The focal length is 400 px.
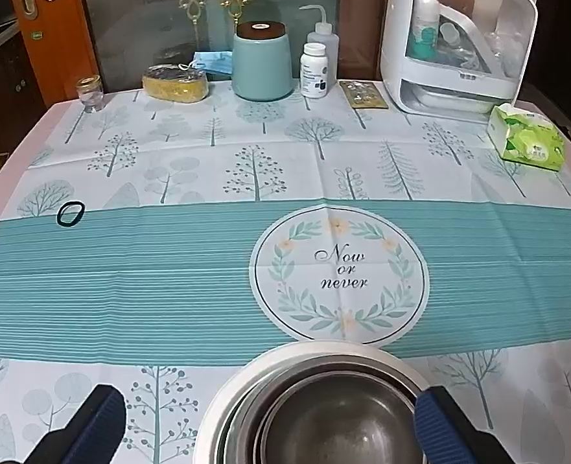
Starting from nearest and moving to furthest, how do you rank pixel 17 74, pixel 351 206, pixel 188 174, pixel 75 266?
1. pixel 75 266
2. pixel 351 206
3. pixel 188 174
4. pixel 17 74

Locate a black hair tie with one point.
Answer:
(71, 214)

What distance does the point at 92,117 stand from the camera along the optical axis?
2.267 feet

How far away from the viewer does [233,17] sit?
71.5 centimetres

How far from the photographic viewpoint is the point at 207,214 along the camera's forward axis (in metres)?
0.495

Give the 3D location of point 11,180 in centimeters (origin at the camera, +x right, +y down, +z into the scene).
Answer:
(-46.5, -10.4, 56.4)

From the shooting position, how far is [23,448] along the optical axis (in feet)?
0.909

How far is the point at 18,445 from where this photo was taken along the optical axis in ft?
0.913

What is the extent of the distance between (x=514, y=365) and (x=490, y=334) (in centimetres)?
4.5

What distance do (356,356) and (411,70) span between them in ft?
1.641

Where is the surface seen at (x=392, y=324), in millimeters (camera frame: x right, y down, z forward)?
(110, 92, 388)

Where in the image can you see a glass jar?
(89, 92)

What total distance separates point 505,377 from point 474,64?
20.42 inches

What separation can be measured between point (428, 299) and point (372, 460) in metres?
0.221

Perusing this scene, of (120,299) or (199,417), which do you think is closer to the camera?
(199,417)

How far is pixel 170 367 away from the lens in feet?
1.146

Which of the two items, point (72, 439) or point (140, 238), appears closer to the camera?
point (72, 439)

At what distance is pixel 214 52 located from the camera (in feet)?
2.563

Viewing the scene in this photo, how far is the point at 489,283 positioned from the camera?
0.428 metres

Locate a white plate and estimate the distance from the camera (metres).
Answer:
[217, 431], 0.292 metres
